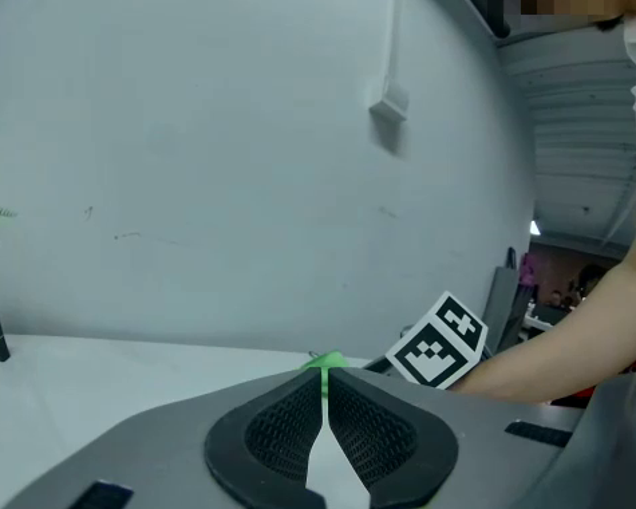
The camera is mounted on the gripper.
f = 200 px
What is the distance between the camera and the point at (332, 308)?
The depth is 0.443 metres.
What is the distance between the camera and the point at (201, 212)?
The depth is 0.302 metres.
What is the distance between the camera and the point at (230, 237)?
The depth is 0.329 metres.
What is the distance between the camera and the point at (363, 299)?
The depth is 0.481 metres.
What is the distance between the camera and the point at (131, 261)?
The depth is 0.259 metres.
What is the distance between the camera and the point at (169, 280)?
The depth is 0.291 metres.
